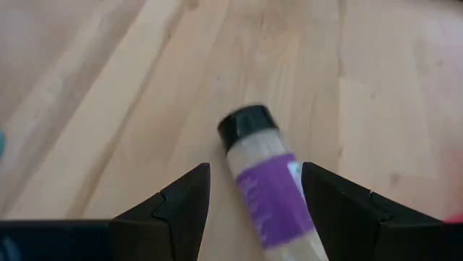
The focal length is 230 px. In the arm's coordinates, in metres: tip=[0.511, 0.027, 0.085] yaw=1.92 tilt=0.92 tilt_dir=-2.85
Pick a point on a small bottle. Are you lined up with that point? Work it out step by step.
Small bottle: pixel (264, 165)
Spot straight below the gripper: (237, 212)
Gap right in the picture: about 0.014 m
Gap up in the picture: about 0.021 m
Picture right, in the arm's axes = (cos(yaw), sin(yaw)) = (cos(1.92), sin(1.92)) = (-0.342, 0.940)
Picture up, in the arm's axes = (-sin(yaw), cos(yaw)) = (-0.940, -0.342)
Move = gap right * picture right + gap up * picture up = 0.014 * (-0.342, 0.940) + 0.021 * (-0.940, -0.342) = (-0.025, 0.006) m
Target = tip + move = (0.511, 0.027) + (-0.025, 0.006) = (0.486, 0.033) m
Distance to move = sqrt((-0.025)^2 + 0.006^2) = 0.026 m
Lined up (within 0.02 m)? 0.026 >= 0.02, so no
